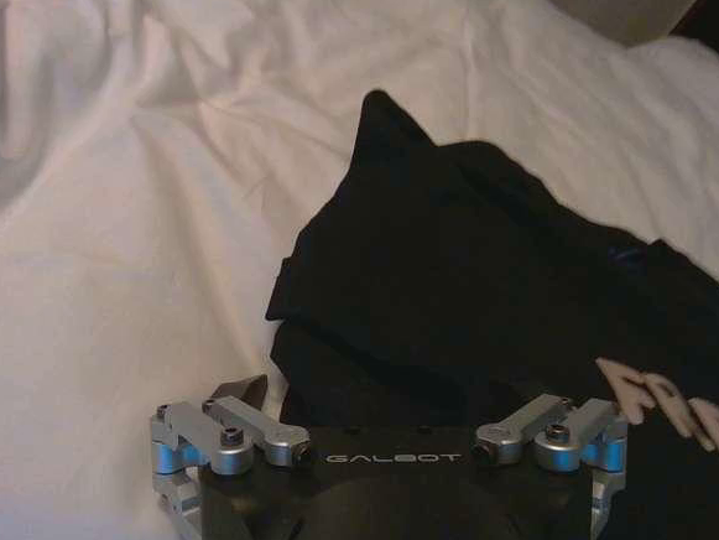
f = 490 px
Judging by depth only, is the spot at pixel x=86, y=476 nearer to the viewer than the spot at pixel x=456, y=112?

Yes

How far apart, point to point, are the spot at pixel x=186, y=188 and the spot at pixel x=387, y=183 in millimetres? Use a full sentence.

The real-world distance between the spot at pixel x=186, y=188 and the spot at pixel x=387, y=183 is approximately 121 millimetres.

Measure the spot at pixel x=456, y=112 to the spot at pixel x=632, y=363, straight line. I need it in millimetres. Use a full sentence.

The distance from the spot at pixel x=456, y=112 to the spot at pixel x=632, y=363 is 268 millimetres.

